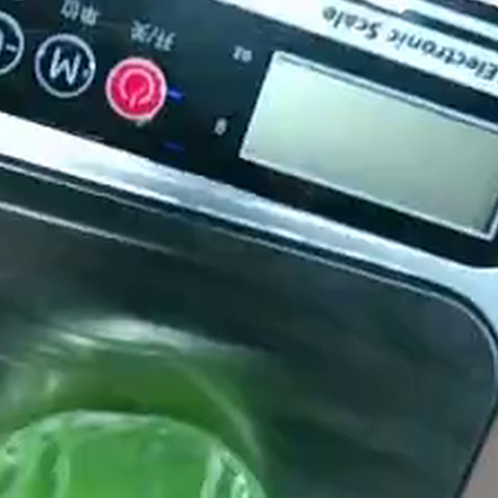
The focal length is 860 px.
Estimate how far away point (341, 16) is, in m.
0.163
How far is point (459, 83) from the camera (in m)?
0.166
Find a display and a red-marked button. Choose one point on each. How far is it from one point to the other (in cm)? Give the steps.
Display: at (387, 143), depth ≈ 17.0 cm
Red-marked button: at (138, 92), depth ≈ 16.8 cm
Difference across the image ≈ 5.0 cm
Depth difference = 17.0 − 16.8 = 0.2 cm
Distance = √(difference across the image² + depth difference²) = √(5.0² + 0.2²) = 5.0 cm
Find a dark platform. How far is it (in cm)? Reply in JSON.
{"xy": [327, 407], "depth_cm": 18.2}
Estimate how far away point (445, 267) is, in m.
0.177
